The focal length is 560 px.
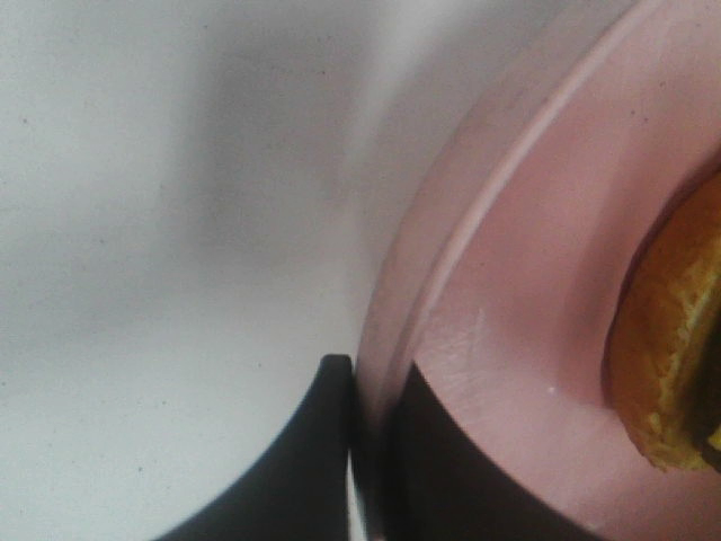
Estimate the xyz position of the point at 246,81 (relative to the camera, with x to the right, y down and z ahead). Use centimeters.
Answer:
(-3.0, -4.4, 14.9)

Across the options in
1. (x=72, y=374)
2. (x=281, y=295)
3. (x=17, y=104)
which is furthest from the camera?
(x=281, y=295)

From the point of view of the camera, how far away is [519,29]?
0.186 meters

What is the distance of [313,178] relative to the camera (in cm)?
16.5

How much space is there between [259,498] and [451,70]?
0.476 ft

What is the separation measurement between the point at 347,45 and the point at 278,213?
5.1 centimetres

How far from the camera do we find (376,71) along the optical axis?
0.165 metres

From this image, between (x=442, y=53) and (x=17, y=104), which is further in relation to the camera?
(x=442, y=53)

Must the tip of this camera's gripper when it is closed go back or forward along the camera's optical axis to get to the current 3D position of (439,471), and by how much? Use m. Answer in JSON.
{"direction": "back", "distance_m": 0.046}

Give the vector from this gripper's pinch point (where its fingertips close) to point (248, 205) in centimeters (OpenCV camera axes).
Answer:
(-3.2, -4.3, 3.8)

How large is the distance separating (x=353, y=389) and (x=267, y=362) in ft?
0.260

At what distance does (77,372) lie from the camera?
15.0 centimetres

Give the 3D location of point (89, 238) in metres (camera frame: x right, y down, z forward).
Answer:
(-0.068, -0.002, 0.142)

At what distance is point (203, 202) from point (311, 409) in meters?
0.080

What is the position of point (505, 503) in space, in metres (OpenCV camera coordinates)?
(0.017, 0.030, 0.067)

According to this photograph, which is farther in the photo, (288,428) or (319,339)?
(319,339)

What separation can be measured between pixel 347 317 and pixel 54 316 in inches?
3.30

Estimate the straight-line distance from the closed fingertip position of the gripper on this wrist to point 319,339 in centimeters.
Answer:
6.3

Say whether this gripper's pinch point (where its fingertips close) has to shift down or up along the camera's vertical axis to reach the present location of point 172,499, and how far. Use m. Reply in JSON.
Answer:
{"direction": "down", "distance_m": 0.046}

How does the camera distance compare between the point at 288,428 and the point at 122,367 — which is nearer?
the point at 288,428

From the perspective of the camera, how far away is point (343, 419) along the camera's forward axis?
0.090 m

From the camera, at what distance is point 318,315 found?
0.588 feet

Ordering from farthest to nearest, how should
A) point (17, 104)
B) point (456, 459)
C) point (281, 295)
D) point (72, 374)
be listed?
point (281, 295) → point (72, 374) → point (17, 104) → point (456, 459)

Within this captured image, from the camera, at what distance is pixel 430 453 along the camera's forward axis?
80 mm

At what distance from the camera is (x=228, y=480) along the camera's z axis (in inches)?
7.12

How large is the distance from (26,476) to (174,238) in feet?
0.244

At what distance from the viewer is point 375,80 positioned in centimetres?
16.6
